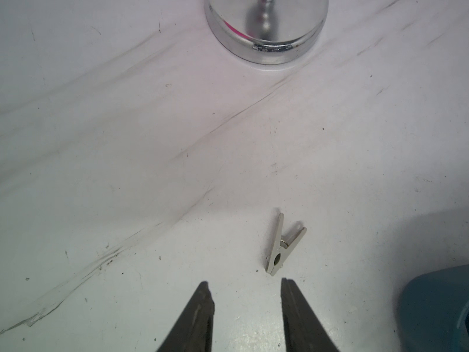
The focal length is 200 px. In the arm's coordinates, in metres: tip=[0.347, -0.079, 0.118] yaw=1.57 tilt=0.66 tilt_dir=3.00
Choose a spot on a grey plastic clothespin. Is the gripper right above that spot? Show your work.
Grey plastic clothespin: pixel (281, 251)
Spot straight below the gripper: (228, 249)
Gap right in the picture ≈ 0.051 m
Gap up in the picture ≈ -0.001 m
Picture right, in the arm's axes = (cos(yaw), sin(yaw)) = (cos(1.57), sin(1.57)) = (0.001, 1.000)
Picture up, in the arm's axes = (-sin(yaw), cos(yaw)) = (-1.000, 0.001)
Move = gap right · picture right + gap up · picture up = 0.051 · (0.001, 1.000) + (-0.001) · (-1.000, 0.001) = (0.001, 0.051) m
Goal = tip + move = (0.347, -0.079) + (0.001, 0.051) = (0.348, -0.028) m
Length of the move = √(0.001² + 0.051²) = 0.051 m
Lined up (within 0.02 m)? 0.051 ≥ 0.02, so no
